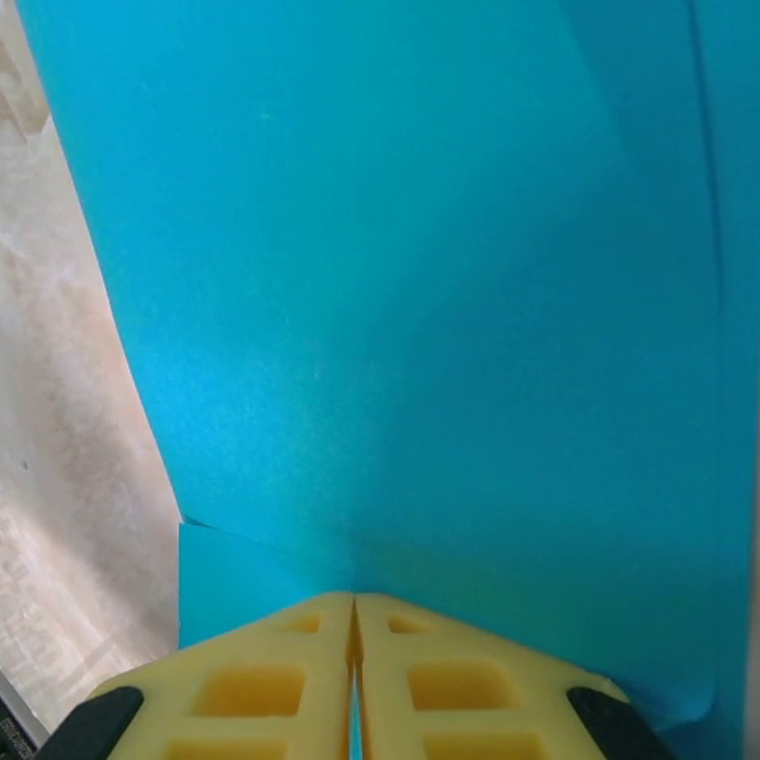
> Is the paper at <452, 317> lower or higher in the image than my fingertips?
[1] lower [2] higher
[2] higher
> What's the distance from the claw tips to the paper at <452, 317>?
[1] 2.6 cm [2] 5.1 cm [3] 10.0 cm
[2] 5.1 cm
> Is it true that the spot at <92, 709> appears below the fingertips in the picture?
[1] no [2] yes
[2] yes
